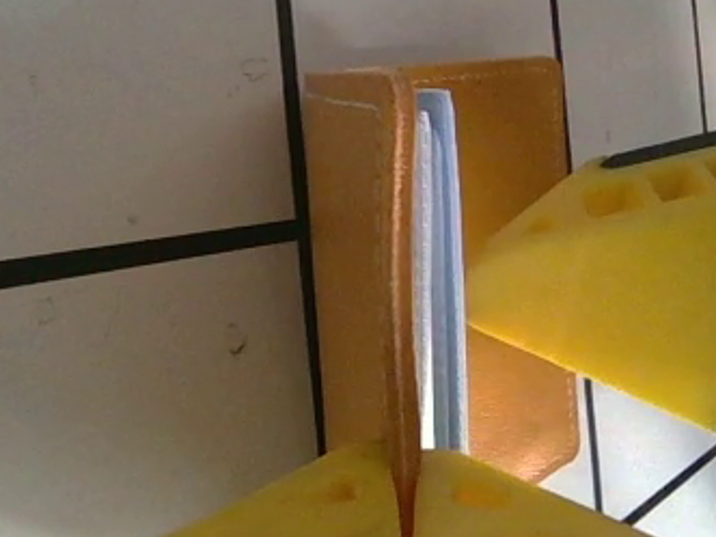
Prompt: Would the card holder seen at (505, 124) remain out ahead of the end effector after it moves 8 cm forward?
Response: Yep.

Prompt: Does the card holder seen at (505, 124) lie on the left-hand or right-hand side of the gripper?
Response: right

